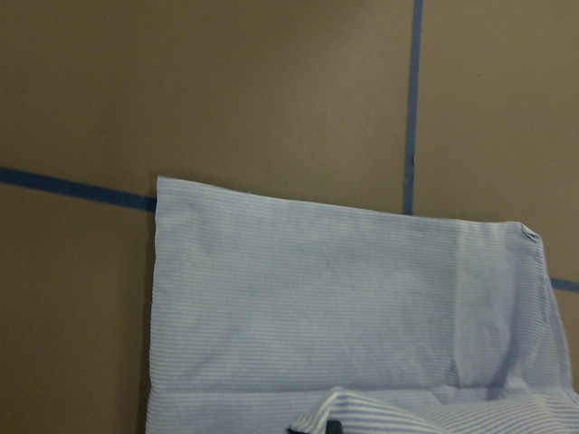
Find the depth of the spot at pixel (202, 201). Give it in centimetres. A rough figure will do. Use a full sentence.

From where the picture was taken, the spot at pixel (202, 201) is about 29 centimetres away.

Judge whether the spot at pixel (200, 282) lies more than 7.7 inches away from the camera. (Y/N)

Y

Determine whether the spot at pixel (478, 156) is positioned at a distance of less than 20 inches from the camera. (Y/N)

Y

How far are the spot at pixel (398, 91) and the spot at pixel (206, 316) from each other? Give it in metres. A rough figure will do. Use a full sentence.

The vector from the spot at pixel (398, 91) to the spot at pixel (206, 316) has a length of 0.25 metres.

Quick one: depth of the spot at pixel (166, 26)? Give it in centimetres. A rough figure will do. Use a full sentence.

The estimated depth of the spot at pixel (166, 26) from the camera is 31 centimetres.

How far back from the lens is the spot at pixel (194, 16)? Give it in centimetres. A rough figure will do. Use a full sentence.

The camera is separated from the spot at pixel (194, 16) by 32 centimetres.

